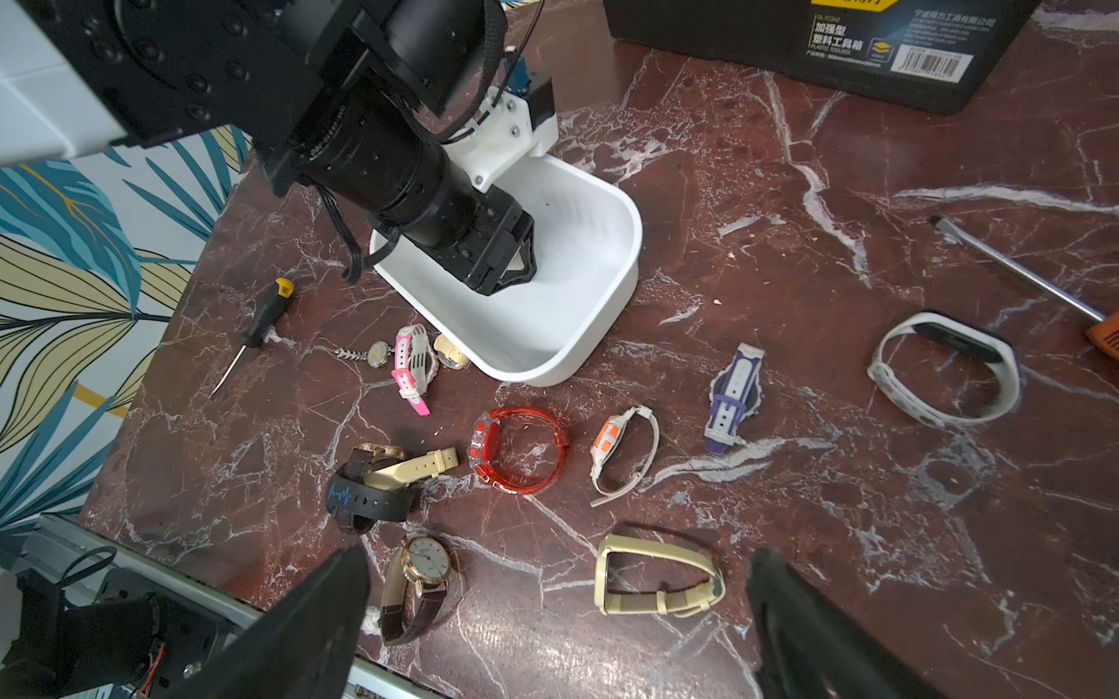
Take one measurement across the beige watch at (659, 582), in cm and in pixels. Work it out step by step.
Physical size ≈ 4.6 cm
Opposite edges: (658, 613), (661, 542)
Apparent size = √((661 - 658)² + (613 - 542)²) = 71 px
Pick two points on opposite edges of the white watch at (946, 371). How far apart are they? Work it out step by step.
Physical size ≈ 6.4 cm
Opposite edges: (926, 424), (966, 323)
Apparent size = √((966 - 926)² + (424 - 323)²) = 109 px
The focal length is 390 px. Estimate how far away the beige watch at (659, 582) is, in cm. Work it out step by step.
Distance from the camera = focal length × physical size / apparent size = 390 × 4.6 / 71 = 25.3 cm
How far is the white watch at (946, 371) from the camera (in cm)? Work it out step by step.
Distance from the camera = focal length × physical size / apparent size = 390 × 6.4 / 109 = 22.9 cm
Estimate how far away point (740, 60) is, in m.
0.370
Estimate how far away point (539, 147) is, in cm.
30.1
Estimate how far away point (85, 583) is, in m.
0.450
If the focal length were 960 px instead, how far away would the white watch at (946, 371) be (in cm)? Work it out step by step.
Distance from the camera = focal length × physical size / apparent size = 960 × 6.4 / 109 = 56.4 cm
